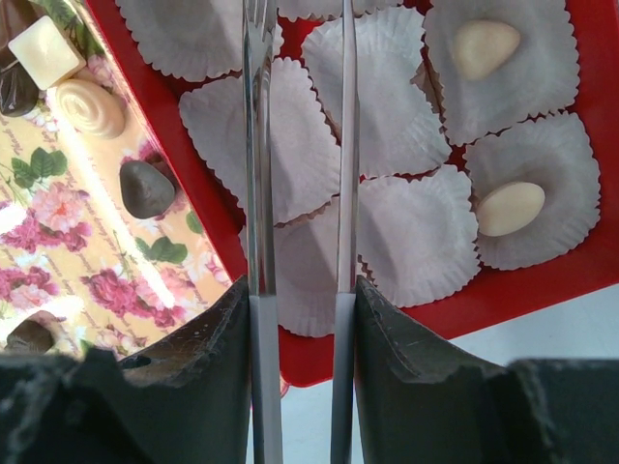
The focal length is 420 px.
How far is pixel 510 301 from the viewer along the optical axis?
0.224m

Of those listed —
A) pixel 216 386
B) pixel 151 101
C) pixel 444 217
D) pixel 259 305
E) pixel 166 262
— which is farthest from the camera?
pixel 166 262

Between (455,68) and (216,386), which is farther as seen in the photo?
(455,68)

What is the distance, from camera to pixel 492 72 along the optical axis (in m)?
0.214

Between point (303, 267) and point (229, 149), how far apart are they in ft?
0.282

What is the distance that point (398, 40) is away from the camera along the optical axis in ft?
0.679

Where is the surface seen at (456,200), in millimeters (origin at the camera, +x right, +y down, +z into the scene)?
(83, -18, 237)

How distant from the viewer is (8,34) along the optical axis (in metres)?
0.212

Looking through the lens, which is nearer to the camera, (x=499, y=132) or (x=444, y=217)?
(x=499, y=132)

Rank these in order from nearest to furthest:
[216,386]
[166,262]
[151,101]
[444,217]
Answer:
[216,386]
[151,101]
[444,217]
[166,262]

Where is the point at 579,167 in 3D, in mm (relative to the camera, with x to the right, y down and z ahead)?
(148, -35, 229)

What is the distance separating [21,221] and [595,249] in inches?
13.60

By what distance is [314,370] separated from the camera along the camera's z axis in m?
0.235

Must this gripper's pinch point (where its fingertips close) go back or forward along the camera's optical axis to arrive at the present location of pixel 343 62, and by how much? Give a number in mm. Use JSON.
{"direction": "forward", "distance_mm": 51}

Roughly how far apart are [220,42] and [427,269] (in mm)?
180

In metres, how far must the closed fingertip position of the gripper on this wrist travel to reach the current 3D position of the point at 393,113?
0.117

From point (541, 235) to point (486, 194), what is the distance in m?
0.043

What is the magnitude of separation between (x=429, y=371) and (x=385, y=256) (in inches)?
7.73

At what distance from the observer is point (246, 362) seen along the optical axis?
0.369 feet

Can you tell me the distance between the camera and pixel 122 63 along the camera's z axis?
7.06 inches

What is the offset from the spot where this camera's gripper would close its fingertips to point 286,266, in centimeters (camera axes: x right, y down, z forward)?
(-1.2, 0.4, 11.5)

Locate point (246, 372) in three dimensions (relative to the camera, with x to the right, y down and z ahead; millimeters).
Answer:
(-17, 38, 112)

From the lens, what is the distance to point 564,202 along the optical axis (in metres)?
0.242

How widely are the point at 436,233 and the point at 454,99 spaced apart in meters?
0.080

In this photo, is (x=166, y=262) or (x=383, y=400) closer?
(x=383, y=400)

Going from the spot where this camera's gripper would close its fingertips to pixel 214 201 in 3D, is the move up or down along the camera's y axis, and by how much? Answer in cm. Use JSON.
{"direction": "up", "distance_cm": 3.5}

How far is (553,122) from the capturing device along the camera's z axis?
0.221m
